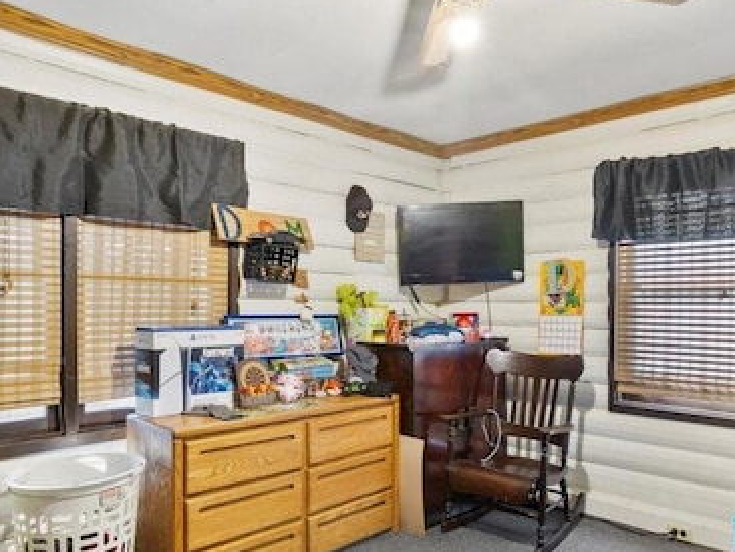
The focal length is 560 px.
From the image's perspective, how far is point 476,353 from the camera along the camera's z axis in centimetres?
359

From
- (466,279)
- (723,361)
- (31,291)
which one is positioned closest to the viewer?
(31,291)

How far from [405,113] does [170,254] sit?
1.73 metres

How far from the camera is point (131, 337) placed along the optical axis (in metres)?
2.78

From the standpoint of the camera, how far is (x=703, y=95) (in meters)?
3.10

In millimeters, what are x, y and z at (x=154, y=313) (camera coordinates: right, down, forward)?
(-1077, 198, 2869)

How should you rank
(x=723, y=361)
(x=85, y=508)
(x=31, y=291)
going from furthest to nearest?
(x=723, y=361) → (x=31, y=291) → (x=85, y=508)

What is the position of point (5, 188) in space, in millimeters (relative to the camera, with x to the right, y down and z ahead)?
(-1483, -350, 2375)

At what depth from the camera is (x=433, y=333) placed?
3585mm

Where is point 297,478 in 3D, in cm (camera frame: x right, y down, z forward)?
(-34, 99, 269)

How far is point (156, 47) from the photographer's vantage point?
9.20 ft

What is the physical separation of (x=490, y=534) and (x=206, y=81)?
2956mm

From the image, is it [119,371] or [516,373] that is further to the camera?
[516,373]

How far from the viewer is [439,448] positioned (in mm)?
3301

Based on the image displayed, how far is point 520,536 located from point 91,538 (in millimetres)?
2197

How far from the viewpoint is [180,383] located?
2.64 metres

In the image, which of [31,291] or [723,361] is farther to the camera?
[723,361]

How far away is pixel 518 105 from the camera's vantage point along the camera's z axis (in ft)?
11.4

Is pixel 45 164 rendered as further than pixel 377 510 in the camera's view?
No

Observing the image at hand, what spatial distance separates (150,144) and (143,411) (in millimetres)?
1293

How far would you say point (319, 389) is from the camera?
323cm

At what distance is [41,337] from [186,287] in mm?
717

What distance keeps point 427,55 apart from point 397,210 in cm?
191
